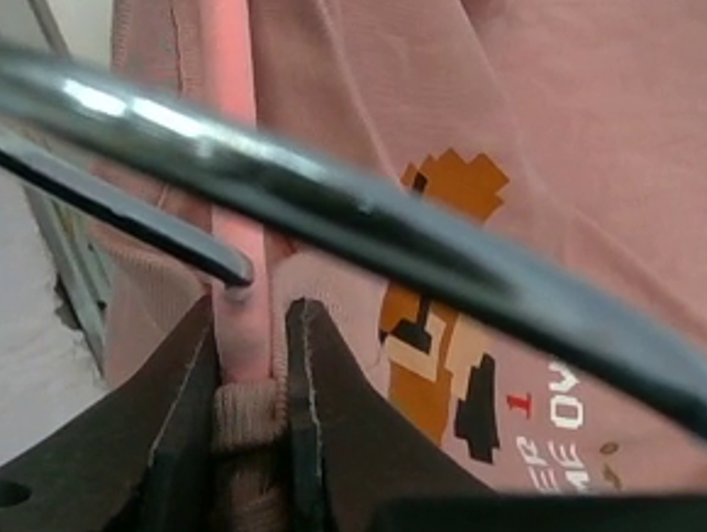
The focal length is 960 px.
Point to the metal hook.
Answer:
(364, 208)

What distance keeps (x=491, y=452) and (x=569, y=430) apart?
33 mm

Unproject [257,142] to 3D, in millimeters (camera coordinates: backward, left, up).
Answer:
(-118, 12, 15)

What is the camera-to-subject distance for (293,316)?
135 millimetres

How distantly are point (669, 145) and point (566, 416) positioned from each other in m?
0.132

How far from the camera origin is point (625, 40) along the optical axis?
0.438 m

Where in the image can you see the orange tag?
(454, 323)

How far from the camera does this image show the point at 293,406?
10.2 cm

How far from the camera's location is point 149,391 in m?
0.101

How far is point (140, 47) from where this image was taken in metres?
0.165

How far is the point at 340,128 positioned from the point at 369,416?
10.1cm

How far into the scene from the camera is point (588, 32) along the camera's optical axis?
1.438ft

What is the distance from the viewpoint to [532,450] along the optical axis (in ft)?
1.240

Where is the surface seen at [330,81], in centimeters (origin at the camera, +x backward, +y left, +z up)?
(-18.4, 0.5, 3.6)

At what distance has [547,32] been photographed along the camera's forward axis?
43.9 cm
